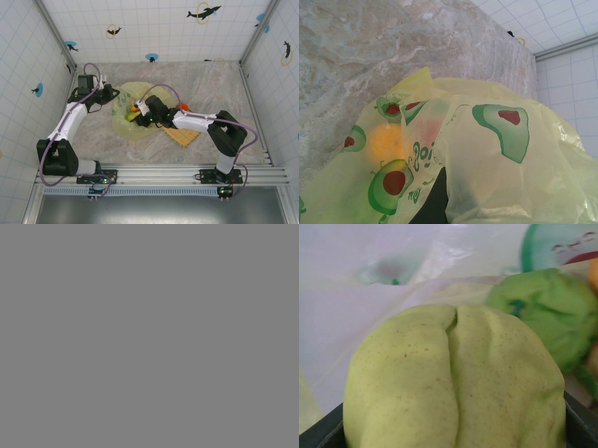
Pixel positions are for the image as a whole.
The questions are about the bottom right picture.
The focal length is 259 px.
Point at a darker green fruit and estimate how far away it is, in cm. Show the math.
Location: (548, 311)
Endpoints: (514, 275), (592, 344)
Size in the image = sqrt((592 - 514)**2 + (344 - 275)**2) = 104 px
Real size ~ 6.0 cm
Distance = focal length * real size / size in the image = 259 * 6.0 / 104 = 14.9 cm
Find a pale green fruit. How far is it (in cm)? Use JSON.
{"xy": [452, 387], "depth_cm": 6.7}
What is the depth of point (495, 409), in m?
0.065
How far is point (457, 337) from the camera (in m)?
0.076
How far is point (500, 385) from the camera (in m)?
0.069
